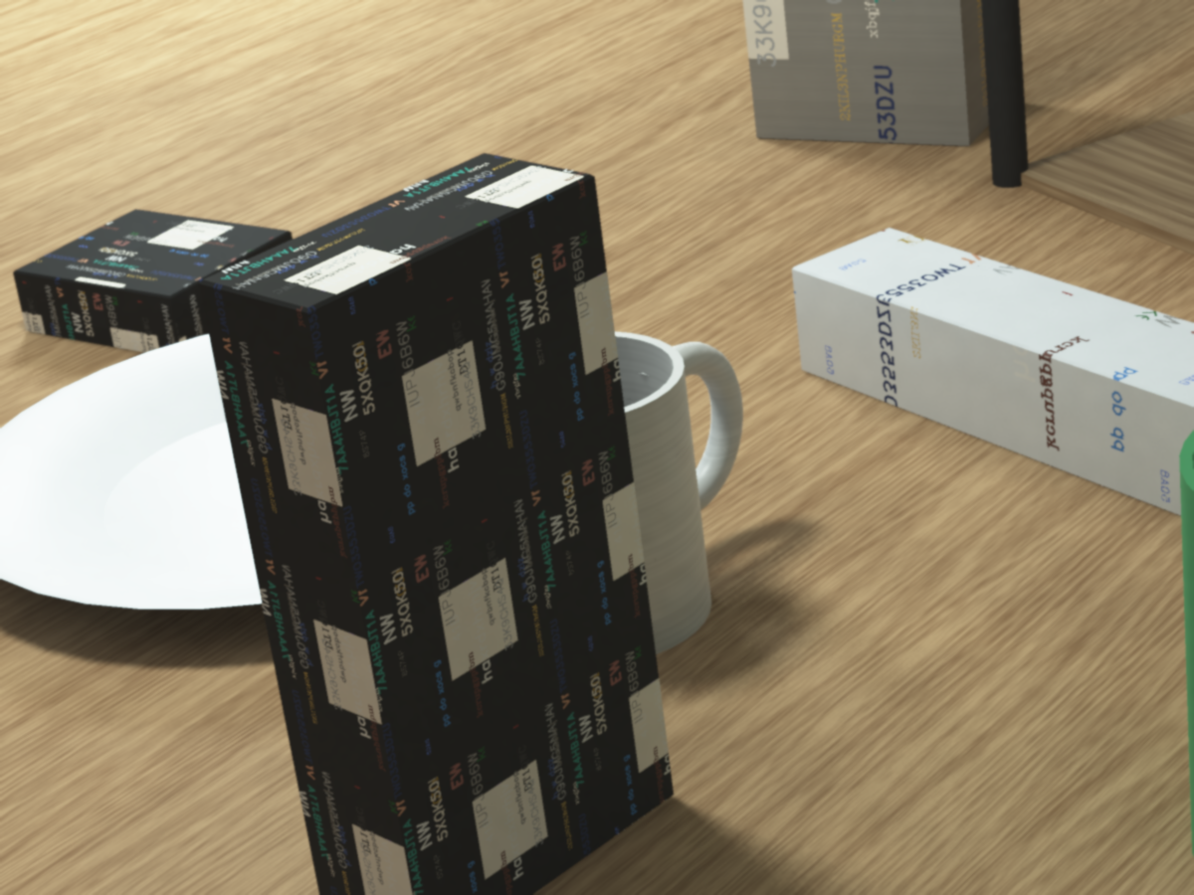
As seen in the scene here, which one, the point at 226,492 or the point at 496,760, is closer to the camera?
the point at 496,760

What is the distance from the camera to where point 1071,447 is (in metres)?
0.855

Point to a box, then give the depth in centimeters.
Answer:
(447, 531), 63.3 centimeters

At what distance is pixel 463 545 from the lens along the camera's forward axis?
0.638 m

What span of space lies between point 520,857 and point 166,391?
1.165 ft

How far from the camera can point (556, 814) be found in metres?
0.684

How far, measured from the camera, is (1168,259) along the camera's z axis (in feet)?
3.320

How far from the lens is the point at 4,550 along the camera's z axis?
86.7 cm

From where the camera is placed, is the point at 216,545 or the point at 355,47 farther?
the point at 355,47

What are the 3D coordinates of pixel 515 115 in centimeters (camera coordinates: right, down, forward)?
(-3.8, -15.5, 126.3)

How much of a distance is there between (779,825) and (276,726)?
0.161 meters

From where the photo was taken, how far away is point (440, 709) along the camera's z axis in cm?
64.4

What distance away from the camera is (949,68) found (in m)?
1.137

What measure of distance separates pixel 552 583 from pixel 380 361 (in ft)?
0.287

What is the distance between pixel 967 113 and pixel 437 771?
57.5 centimetres

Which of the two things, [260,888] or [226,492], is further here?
[226,492]

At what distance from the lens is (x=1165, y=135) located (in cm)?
111.7

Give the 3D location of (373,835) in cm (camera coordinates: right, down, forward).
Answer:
(-5.4, 9.4, 65.2)
